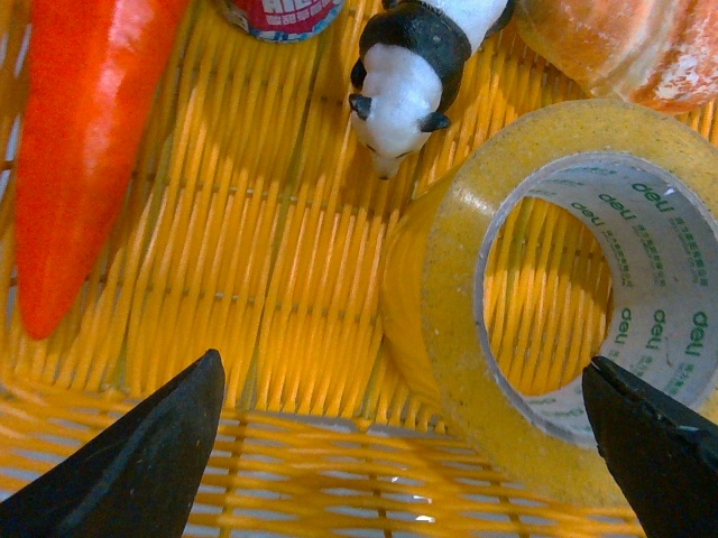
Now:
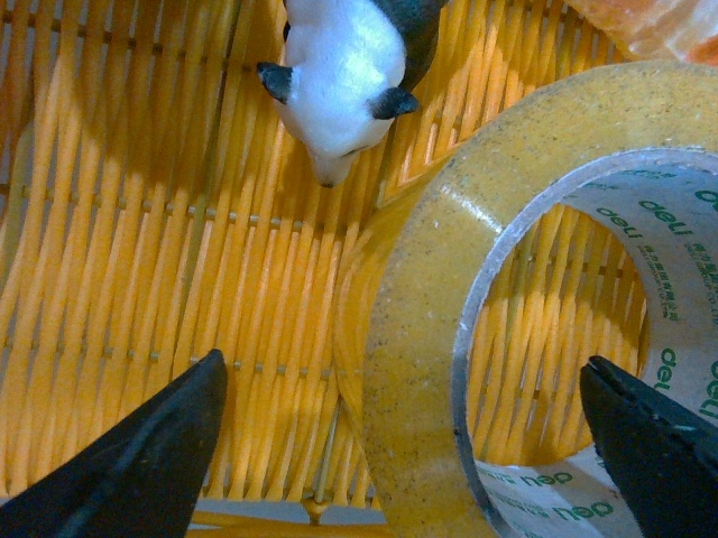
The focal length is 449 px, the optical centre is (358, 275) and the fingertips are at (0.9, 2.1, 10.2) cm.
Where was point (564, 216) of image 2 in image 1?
[549, 211]
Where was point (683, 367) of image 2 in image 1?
[636, 319]
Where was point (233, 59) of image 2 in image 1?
[315, 93]
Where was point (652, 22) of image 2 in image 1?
[604, 75]
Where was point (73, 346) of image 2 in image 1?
[194, 291]
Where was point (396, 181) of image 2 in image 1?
[426, 180]
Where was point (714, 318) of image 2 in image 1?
[654, 280]
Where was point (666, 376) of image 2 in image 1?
[625, 328]
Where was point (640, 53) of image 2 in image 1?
[599, 93]
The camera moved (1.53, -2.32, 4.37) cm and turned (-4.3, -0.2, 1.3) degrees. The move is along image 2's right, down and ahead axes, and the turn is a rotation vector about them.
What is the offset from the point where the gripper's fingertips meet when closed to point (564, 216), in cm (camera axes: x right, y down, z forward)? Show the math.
In image 1: (549, 211)
Lens distortion: small
Without the rotation = (549, 211) rotated by (4.3, 0.2, -1.3) degrees = (552, 172)
Disparity in y = 172 − 216 = -44 px
Pixels from centre = 172 − 275 = -103 px
Depth = (focal length × move down − pixels from centre × move ahead) ÷ disparity = (449 × (-2.32) − (-103) × 4.37) ÷ (-44) = (-1041.68 − (-450.11)) ÷ (-44) = -591.57 ÷ (-44) = 13.4 cm
Right of the camera = (x − centre x) × depth ÷ focal length = (564 − 358) × 13.4 ÷ 449 = 6.1 cm
Down from the camera = (y − centre y) × depth ÷ focal length = (216 − 275) × 13.4 ÷ 449 = -1.8 cm
Offset = (right, down, depth) − fingertips = (6.1, -1.8, 13.4) − (0.9, 2.1, 10.2) = (5.2, -3.9, 3.2) cm
Is that point where the fingertips would close? no
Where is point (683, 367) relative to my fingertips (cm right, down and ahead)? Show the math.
In image 1: (636, 319)
Lens distortion: small
Without the rotation = (636, 319) rotated by (4.3, 0.2, -1.3) degrees = (638, 279)
Disparity in y = 279 − 367 = -88 px
Pixels from centre = 279 − 275 = 4 px
Depth = (focal length × move down − pixels from centre × move ahead) ÷ disparity = (449 × (-2.32) − 4 × 4.37) ÷ (-88) = (-1041.68 − 17.48) ÷ (-88) = -1059.16 ÷ (-88) = 12.0 cm
Right of the camera = (x − centre x) × depth ÷ focal length = (683 − 358) × 12.0 ÷ 449 = 8.7 cm
Down from the camera = (y − centre y) × depth ÷ focal length = (367 − 275) × 12.0 ÷ 449 = 2.5 cm
Offset = (right, down, depth) − fingertips = (8.7, 2.5, 12.0) − (0.9, 2.1, 10.2) = (7.8, 0.4, 1.8) cm
Is that point where the fingertips would close? no
